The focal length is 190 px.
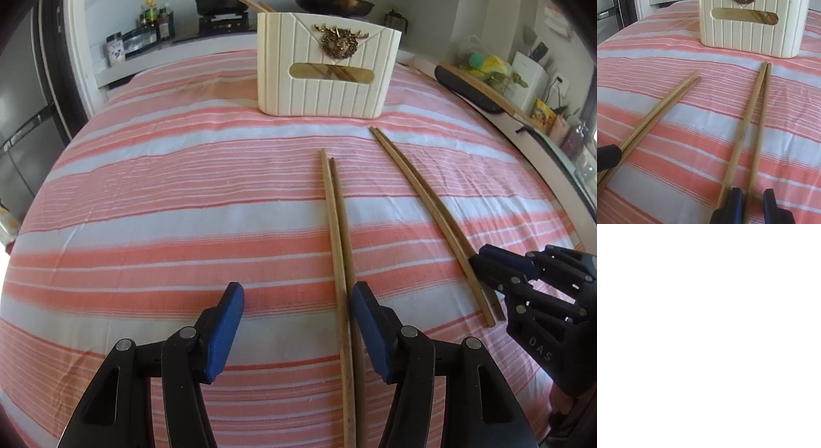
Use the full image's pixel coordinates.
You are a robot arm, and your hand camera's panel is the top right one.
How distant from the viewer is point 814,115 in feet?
0.53

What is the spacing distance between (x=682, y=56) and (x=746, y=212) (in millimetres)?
238

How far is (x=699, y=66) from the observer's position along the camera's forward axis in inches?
9.61

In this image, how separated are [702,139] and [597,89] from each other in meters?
0.21

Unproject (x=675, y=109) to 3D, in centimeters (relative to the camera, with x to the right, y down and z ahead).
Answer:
(-3.4, -0.4, 19.0)

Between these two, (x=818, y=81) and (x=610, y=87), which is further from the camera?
(x=610, y=87)

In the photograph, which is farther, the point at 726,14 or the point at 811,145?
the point at 726,14

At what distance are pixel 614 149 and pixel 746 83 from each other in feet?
0.49

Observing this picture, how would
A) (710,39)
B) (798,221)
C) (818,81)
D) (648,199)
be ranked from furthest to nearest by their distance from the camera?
(710,39)
(818,81)
(648,199)
(798,221)

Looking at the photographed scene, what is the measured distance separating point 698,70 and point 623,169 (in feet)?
0.49

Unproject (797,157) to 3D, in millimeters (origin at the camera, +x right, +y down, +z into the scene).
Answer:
(70, 35, 133)

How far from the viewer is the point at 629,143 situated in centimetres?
16.6

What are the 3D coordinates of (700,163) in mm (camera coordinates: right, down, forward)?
(-7, 39, 141)

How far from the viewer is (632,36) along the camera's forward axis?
407mm

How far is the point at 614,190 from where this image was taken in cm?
13.2

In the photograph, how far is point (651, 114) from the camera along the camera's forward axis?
190 mm

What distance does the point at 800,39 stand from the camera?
23.7 centimetres

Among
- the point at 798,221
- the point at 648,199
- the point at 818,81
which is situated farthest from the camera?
the point at 818,81

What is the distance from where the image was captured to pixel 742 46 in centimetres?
26.6

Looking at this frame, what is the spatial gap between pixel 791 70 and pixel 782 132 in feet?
0.36

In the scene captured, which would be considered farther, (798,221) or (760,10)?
(760,10)

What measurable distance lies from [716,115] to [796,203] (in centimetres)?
10.6

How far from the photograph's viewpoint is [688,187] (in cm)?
12.7
